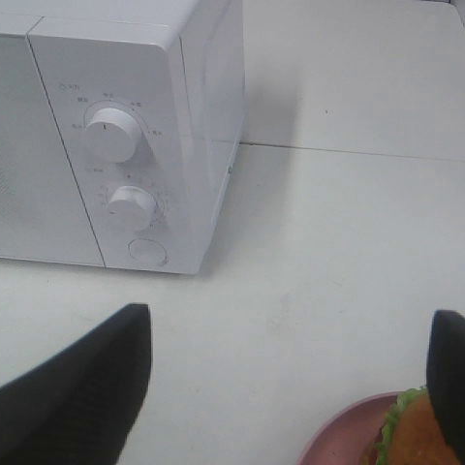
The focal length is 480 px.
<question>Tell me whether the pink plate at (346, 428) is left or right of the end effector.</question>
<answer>My answer: right.</answer>
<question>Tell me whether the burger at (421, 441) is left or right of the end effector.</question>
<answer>My answer: right.</answer>
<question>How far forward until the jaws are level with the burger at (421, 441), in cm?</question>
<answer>The burger at (421, 441): 12.3 cm.</answer>
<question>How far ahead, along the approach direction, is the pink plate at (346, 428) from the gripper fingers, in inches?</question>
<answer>About 7.3 in.</answer>
